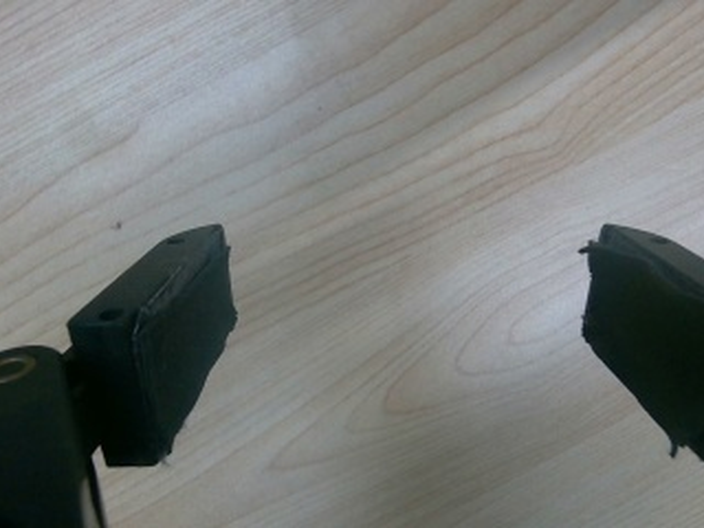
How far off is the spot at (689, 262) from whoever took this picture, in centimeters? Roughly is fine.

Approx. 8 cm

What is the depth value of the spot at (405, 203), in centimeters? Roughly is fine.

Approx. 17 cm

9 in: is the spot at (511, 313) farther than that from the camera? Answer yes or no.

No

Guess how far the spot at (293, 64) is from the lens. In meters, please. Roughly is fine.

Approx. 0.17 m

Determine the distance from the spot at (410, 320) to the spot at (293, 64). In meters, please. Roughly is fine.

Approx. 0.10 m

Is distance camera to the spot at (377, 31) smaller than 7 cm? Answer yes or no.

No

